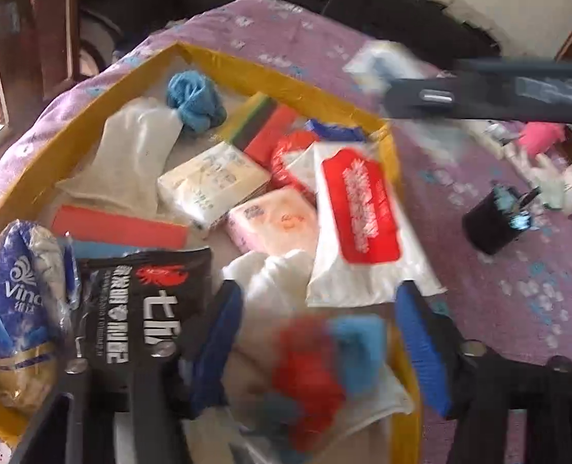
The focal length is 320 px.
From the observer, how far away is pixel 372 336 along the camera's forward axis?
0.146 metres

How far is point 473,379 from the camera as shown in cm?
6.3

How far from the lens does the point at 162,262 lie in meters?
0.137

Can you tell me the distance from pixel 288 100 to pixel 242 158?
0.104 metres

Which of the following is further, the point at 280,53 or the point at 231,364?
the point at 280,53

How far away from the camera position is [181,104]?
0.222m

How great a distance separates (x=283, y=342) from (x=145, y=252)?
8.0 centimetres

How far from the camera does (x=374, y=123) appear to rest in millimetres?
287

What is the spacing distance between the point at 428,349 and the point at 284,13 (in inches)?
25.74

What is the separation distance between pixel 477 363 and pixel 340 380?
0.277ft

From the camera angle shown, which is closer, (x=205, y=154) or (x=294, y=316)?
(x=294, y=316)

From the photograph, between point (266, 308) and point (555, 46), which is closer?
point (266, 308)

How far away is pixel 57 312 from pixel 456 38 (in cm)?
172.8

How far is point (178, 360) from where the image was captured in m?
0.079

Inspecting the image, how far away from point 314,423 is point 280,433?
0.056 feet

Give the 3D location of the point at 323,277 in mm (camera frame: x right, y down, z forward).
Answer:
(18, 23, 158)

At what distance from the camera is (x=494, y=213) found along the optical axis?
26.2cm

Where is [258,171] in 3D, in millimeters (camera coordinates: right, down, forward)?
(-19, -42, 218)

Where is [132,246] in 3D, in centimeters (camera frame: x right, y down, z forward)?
(-8.2, 0.9, 15.4)

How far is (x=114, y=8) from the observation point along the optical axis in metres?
0.860

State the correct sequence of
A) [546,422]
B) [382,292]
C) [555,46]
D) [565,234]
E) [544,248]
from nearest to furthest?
1. [546,422]
2. [382,292]
3. [544,248]
4. [565,234]
5. [555,46]

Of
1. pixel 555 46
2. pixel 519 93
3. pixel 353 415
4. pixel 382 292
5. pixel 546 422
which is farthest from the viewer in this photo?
pixel 555 46

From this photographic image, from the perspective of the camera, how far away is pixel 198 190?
7.39 inches
